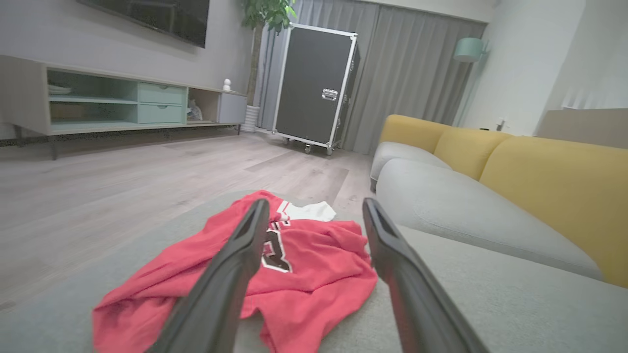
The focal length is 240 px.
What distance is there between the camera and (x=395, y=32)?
10.562 feet

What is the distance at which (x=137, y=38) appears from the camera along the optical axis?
179.4 cm

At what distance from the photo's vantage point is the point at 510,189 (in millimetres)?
1214

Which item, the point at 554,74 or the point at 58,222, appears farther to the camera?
the point at 554,74

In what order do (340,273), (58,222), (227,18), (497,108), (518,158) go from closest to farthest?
(340,273)
(58,222)
(518,158)
(497,108)
(227,18)

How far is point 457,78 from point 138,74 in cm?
365.3

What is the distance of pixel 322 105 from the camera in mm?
2597

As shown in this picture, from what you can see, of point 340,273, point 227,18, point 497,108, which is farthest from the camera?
point 227,18

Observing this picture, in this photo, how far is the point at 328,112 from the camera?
102.34 inches

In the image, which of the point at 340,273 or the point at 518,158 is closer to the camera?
the point at 340,273

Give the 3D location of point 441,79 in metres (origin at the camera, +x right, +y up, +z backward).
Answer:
(1.731, 1.495, -3.248)

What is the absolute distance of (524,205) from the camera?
42.22 inches

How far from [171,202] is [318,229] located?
1.075 m

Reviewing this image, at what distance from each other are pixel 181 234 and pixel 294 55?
8.637ft

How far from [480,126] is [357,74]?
1794mm

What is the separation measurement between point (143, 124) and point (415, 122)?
2.591 m

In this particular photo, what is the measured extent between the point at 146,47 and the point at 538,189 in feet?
9.055

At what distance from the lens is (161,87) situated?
1.748 metres

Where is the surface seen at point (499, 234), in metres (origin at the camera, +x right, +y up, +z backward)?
(0.512, -0.129, -0.655)

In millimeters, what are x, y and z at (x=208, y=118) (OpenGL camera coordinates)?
(-1121, 727, -2504)

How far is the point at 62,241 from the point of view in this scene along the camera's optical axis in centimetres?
74.8

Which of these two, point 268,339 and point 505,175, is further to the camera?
point 505,175

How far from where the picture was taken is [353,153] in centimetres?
344.9
